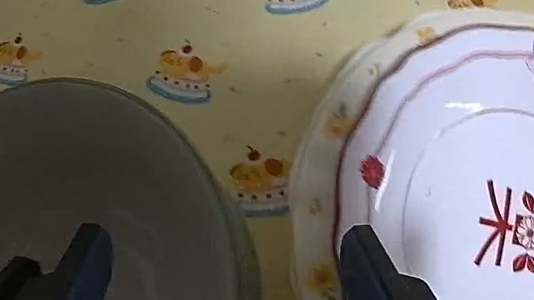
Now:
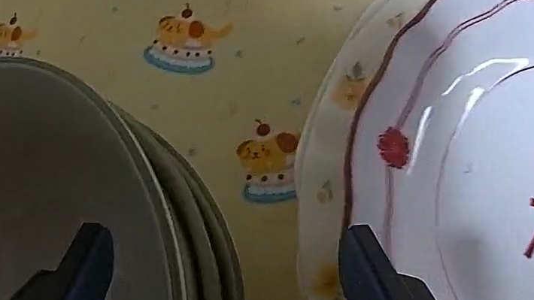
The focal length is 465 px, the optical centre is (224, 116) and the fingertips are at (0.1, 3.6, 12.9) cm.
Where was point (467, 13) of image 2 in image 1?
[433, 67]
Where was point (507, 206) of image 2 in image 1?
[460, 223]
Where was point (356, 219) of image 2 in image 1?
[351, 225]
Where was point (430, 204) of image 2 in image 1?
[398, 219]
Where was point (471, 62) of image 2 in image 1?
[435, 106]
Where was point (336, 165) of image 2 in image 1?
[325, 184]
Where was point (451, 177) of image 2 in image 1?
[415, 197]
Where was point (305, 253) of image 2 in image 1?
[299, 255]
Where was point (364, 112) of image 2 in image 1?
[350, 142]
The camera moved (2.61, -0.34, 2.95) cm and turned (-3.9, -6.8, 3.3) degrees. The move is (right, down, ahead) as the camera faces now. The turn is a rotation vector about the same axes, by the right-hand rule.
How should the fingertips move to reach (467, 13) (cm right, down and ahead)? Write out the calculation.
In image 1: (433, 67)
Lens distortion: too large to triangulate
Depth by eye ≈ 14.2 cm
Right of the camera ≈ 8.4 cm
Down from the camera ≈ -3.5 cm
Offset = (right, down, depth) - fingertips = (8.4, -3.5, 14.2) - (0.1, 3.6, 12.9) = (8.3, -7.1, 1.3) cm
If I closed now, would that point be between the fingertips? no
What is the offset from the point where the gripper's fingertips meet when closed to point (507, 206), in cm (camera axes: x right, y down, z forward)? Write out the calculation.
In image 1: (460, 223)
Lens distortion: too large to triangulate
Depth by eye ≈ 14.0 cm
Right of the camera ≈ 10.0 cm
Down from the camera ≈ 3.2 cm
Offset = (right, down, depth) - fingertips = (10.0, 3.2, 14.0) - (0.1, 3.6, 12.9) = (9.9, -0.4, 1.1) cm
If I closed now, would that point be between the fingertips? no
